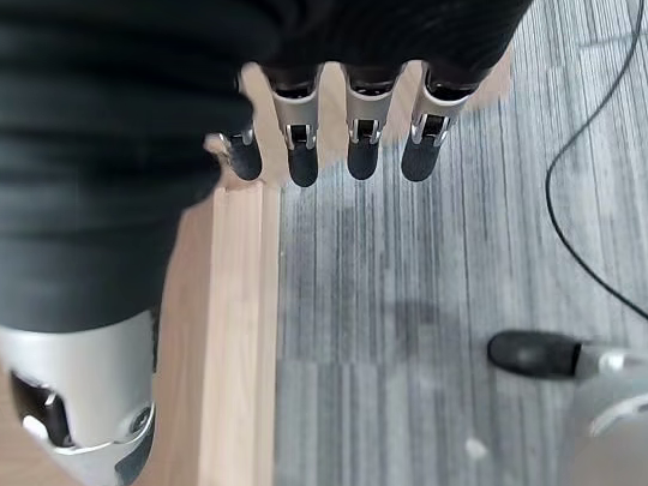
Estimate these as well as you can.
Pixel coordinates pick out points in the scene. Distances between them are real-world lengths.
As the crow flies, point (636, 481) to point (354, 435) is 491 millimetres.
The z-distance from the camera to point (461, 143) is 670 millimetres.
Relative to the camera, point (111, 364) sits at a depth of 63 millimetres.
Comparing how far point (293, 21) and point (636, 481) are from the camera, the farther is point (636, 481).
